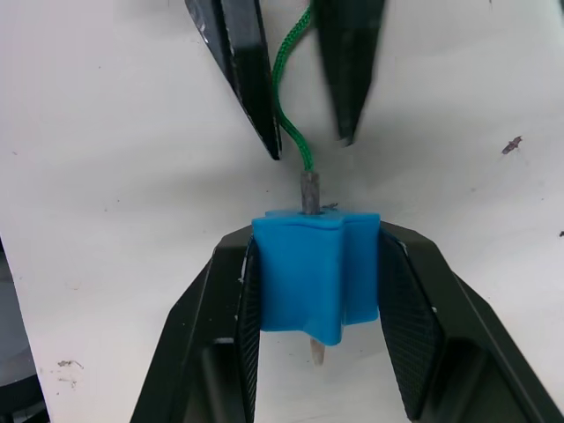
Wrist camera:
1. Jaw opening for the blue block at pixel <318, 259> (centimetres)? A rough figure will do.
3 centimetres
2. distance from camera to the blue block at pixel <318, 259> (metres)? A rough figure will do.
0.08 metres
